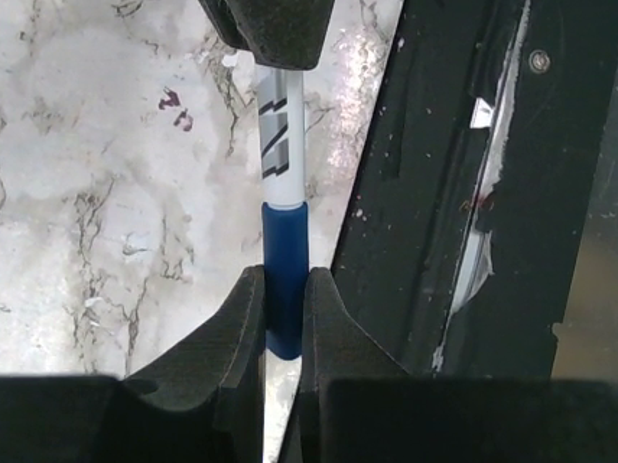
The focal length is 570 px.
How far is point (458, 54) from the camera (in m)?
0.288
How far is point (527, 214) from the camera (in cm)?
28.8
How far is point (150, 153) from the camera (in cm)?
25.4
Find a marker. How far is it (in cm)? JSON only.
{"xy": [279, 90], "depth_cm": 11.6}
